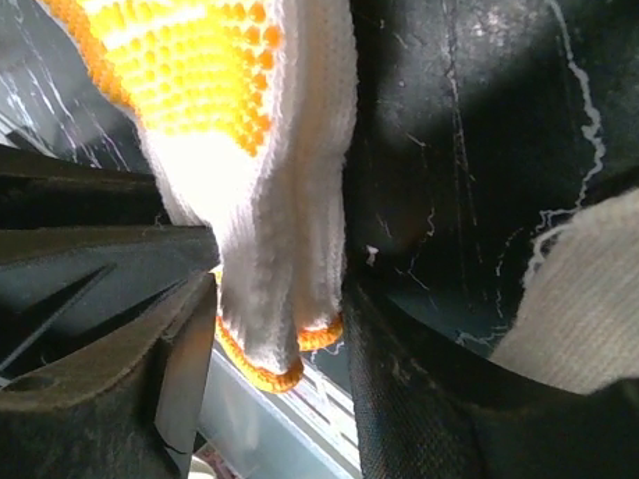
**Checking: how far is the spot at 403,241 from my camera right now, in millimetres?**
about 122 mm

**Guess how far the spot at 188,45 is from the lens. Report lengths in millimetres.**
about 107 mm

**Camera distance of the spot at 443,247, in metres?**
about 0.11 m

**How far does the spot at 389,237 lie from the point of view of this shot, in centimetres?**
about 13 cm

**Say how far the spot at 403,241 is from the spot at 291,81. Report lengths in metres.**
about 0.05 m

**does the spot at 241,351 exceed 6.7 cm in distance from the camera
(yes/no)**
yes

